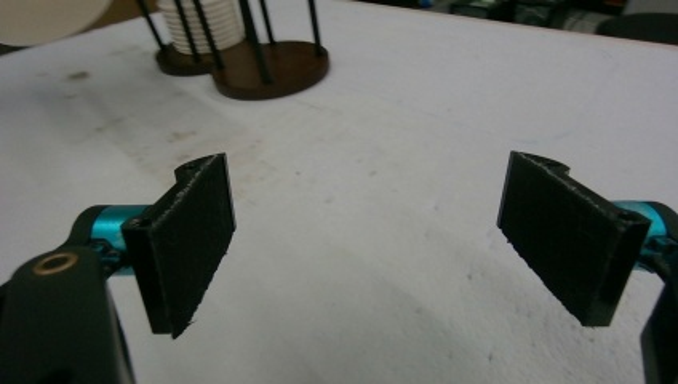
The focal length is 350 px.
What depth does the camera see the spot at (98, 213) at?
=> The distance between the lens and the spot at (98, 213) is 7.8 centimetres.
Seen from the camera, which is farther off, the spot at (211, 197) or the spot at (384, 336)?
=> Comparing how far the spot at (211, 197) and the spot at (384, 336) are from the camera, the farther is the spot at (384, 336).
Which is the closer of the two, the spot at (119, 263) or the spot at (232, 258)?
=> In the depth comparison of the spot at (119, 263) and the spot at (232, 258), the closer one is the spot at (119, 263).
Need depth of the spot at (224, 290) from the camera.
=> Judging by eye, the spot at (224, 290) is 15.1 centimetres from the camera.
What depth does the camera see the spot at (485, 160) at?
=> The camera sees the spot at (485, 160) at a depth of 20.2 centimetres.
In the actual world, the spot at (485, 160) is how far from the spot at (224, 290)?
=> The direct distance between the spot at (485, 160) and the spot at (224, 290) works out to 15.6 centimetres.
